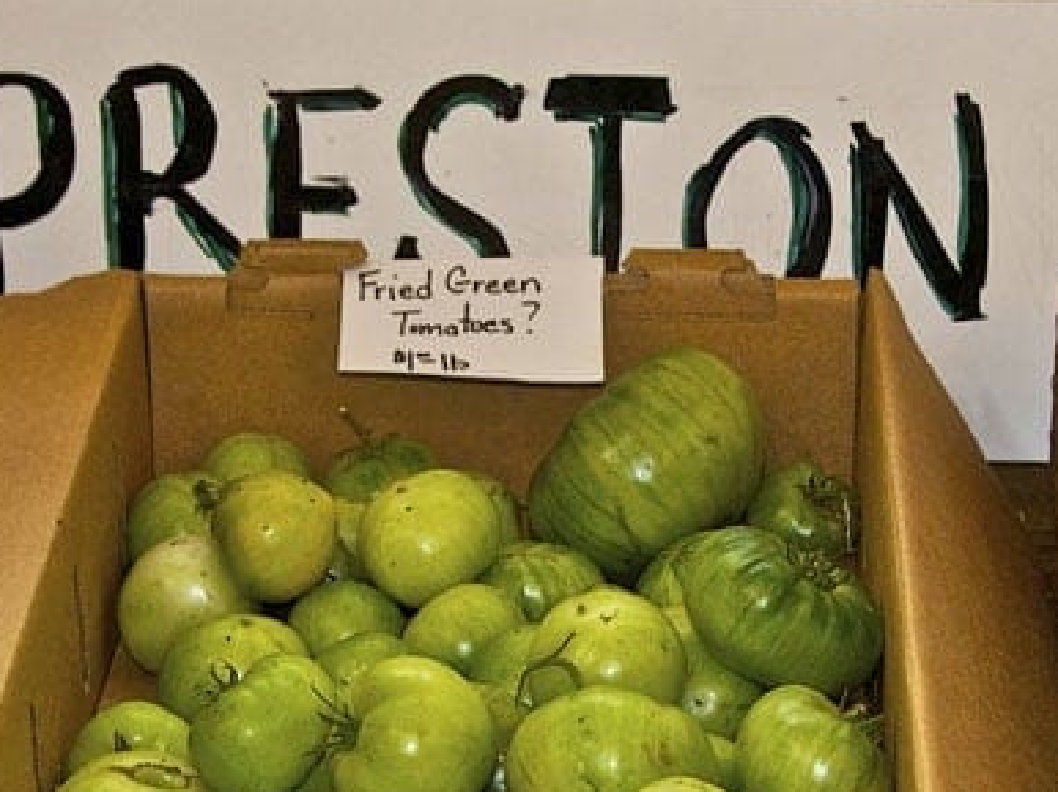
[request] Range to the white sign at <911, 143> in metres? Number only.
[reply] 1.70
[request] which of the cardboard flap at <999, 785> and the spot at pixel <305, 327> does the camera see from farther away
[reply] spot at pixel <305, 327>
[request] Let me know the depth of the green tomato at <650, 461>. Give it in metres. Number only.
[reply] 1.49
